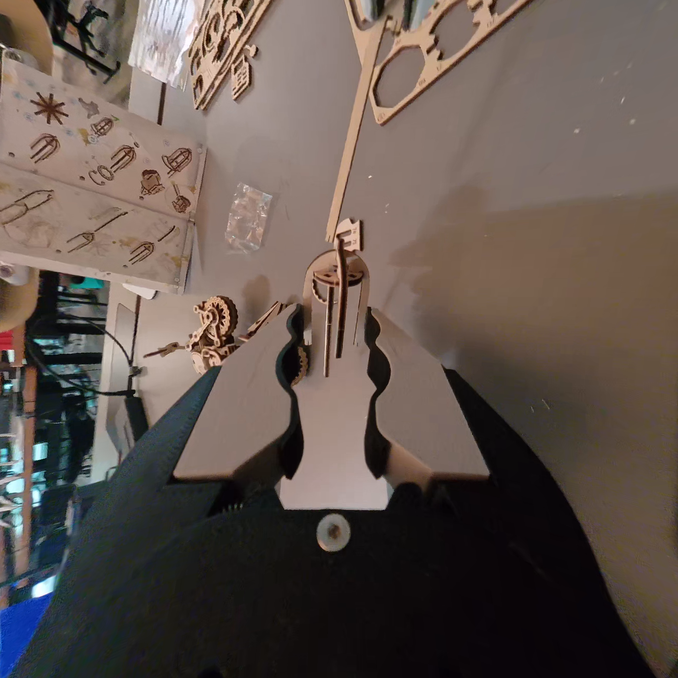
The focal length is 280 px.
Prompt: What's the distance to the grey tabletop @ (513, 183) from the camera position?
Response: 5.3 inches

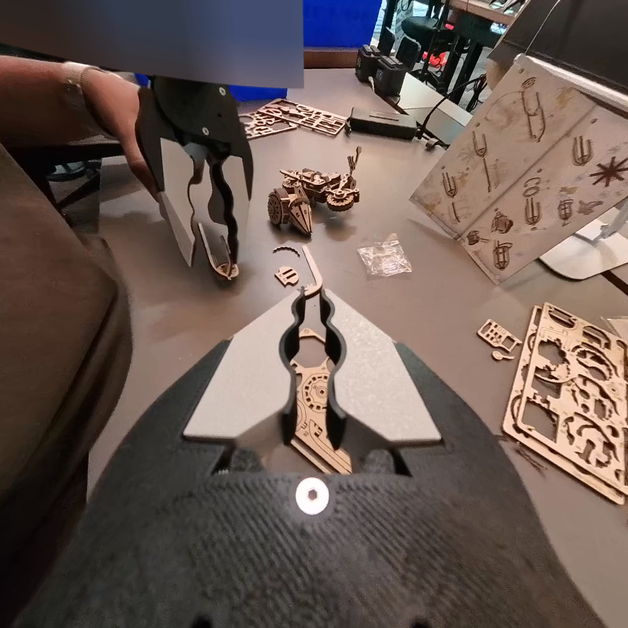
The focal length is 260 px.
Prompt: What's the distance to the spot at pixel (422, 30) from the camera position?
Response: 80.5 inches

